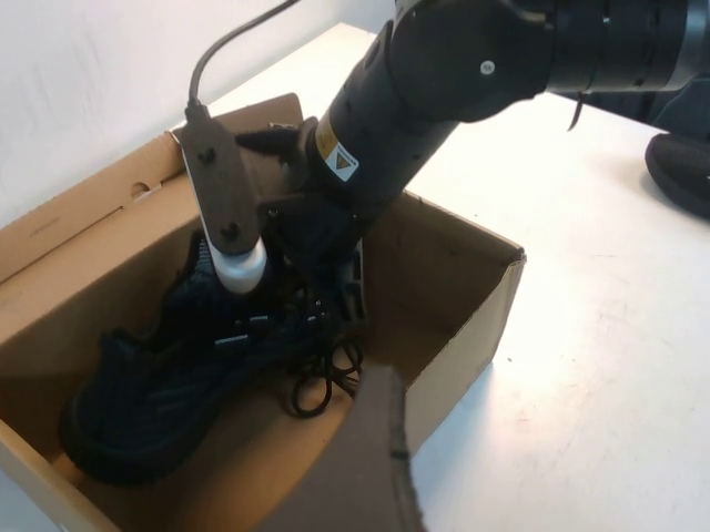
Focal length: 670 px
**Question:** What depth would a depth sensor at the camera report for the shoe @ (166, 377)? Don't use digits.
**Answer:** Forty-two centimetres.

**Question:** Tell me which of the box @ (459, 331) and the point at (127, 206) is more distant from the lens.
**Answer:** The point at (127, 206).

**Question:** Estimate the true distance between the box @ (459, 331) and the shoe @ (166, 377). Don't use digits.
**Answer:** Nineteen centimetres.

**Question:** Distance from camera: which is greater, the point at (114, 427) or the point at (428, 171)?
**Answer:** The point at (428, 171).

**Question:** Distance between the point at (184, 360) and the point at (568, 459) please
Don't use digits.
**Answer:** Twenty-nine centimetres.

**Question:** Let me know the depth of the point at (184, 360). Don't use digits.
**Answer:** Forty-three centimetres.

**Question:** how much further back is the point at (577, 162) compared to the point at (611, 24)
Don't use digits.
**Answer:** Forty-nine centimetres.

